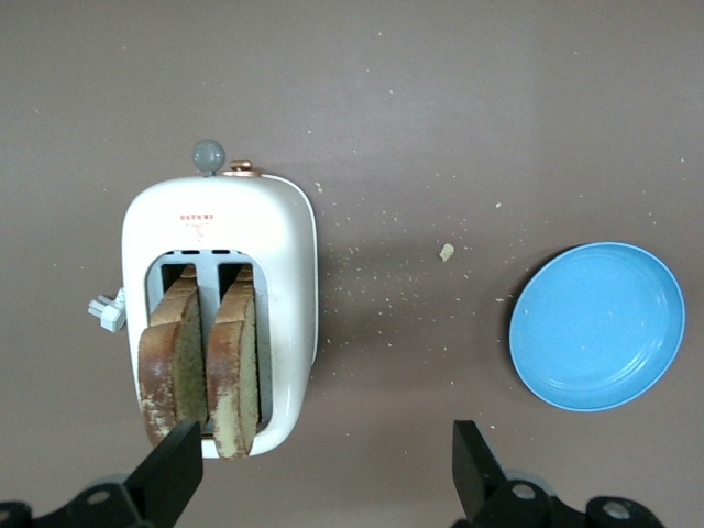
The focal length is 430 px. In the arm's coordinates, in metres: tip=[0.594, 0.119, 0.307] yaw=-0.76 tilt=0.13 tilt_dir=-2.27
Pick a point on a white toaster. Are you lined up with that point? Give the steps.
White toaster: pixel (286, 275)
Going straight down, the gripper lands at: (343, 262)
Gap right in the picture ≈ -0.038 m
Gap up in the picture ≈ 0.024 m (measured parallel to the ground, though from here the point appears below the landing spot)
Picture right, in the arm's axes = (cos(yaw), sin(yaw)) = (cos(-0.76), sin(-0.76)) = (0.725, -0.689)
Picture up, in the arm's axes = (-sin(yaw), cos(yaw)) = (0.689, 0.725)
Move = gap right * picture right + gap up * picture up = -0.038 * (0.725, -0.689) + 0.024 * (0.689, 0.725) = (-0.011, 0.044) m
New position = tip + move = (0.594, 0.119) + (-0.011, 0.044) = (0.583, 0.163) m
Distance to move = sqrt((-0.011)^2 + 0.044^2) = 0.045 m
Lined up (within 0.02 m)? 0.045 >= 0.02, so no
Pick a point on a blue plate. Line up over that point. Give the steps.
Blue plate: pixel (596, 327)
Going straight down, the gripper lands at: (343, 262)
Gap right in the picture ≈ 0.290 m
Gap up in the picture ≈ -0.082 m
Picture right, in the arm's axes = (cos(yaw), sin(yaw)) = (cos(-0.76), sin(-0.76)) = (0.725, -0.689)
Picture up, in the arm's axes = (-sin(yaw), cos(yaw)) = (0.689, 0.725)
Move = gap right * picture right + gap up * picture up = 0.290 * (0.725, -0.689) + (-0.082) * (0.689, 0.725) = (0.154, -0.259) m
New position = tip + move = (0.594, 0.119) + (0.154, -0.259) = (0.748, -0.140) m
Distance to move = sqrt(0.154^2 + (-0.259)^2) = 0.301 m
Lined up to begin with (within 0.02 m)? 0.301 >= 0.02, so no
